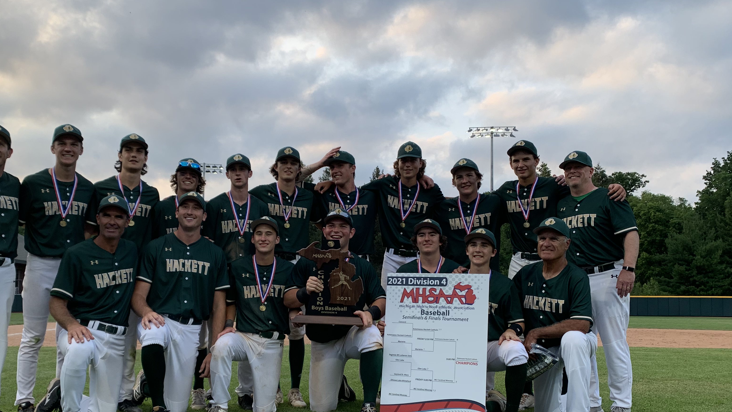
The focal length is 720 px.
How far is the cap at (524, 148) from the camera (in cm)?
486.0
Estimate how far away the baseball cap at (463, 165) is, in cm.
489.1
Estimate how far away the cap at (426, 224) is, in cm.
449.0
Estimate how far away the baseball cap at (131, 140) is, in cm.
492.8
